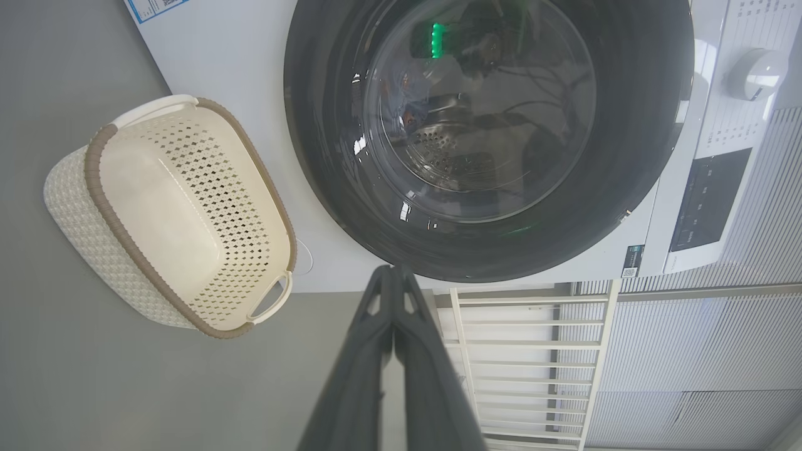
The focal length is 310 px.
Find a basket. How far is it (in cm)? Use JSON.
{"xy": [163, 201], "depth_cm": 45.4}
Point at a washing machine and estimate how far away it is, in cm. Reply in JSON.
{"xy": [508, 141], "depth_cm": 41.9}
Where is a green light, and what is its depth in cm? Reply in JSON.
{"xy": [438, 29], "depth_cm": 37.1}
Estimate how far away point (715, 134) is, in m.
0.353
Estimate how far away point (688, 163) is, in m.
0.374
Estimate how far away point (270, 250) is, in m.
0.525
